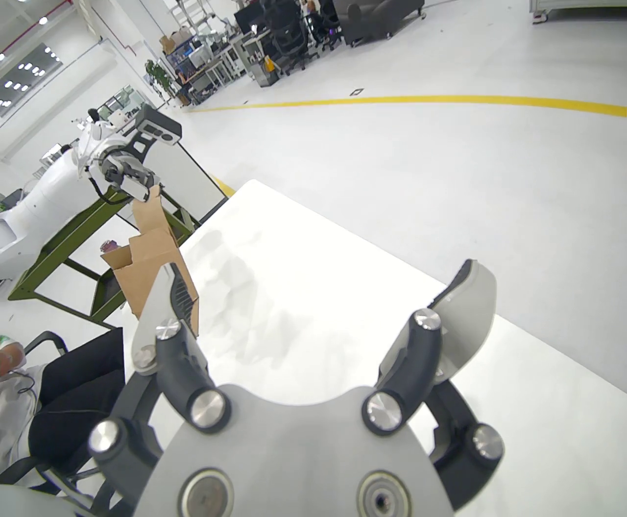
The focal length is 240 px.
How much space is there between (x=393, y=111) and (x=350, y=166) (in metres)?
0.673

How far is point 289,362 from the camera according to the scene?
1.204ft

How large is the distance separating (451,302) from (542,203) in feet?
4.186

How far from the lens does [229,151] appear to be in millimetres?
2988

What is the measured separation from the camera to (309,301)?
0.414m

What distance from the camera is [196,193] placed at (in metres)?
1.661

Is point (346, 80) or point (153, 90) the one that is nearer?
point (346, 80)

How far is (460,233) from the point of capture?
100.3 cm

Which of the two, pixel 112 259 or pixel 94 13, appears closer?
pixel 112 259

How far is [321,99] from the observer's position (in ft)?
8.646

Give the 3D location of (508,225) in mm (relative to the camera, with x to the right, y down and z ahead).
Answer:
(846, -76, 925)

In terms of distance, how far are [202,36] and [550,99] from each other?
599.2 cm

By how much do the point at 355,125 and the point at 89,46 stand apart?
6.847 m

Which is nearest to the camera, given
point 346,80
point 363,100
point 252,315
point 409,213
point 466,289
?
point 466,289

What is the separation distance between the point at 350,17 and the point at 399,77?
1.440 metres

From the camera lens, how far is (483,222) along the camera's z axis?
989 mm

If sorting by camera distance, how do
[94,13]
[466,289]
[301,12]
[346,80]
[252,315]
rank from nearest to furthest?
[466,289]
[252,315]
[346,80]
[301,12]
[94,13]

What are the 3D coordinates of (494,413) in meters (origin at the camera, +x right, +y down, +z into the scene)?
(0.199, 0.180, 0.222)

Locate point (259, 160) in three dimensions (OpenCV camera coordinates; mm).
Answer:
(-489, -859, 2388)

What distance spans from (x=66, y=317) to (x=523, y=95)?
409.1 cm

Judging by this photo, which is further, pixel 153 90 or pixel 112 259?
pixel 153 90

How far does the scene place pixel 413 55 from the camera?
2.346m

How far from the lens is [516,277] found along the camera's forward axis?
0.801 meters
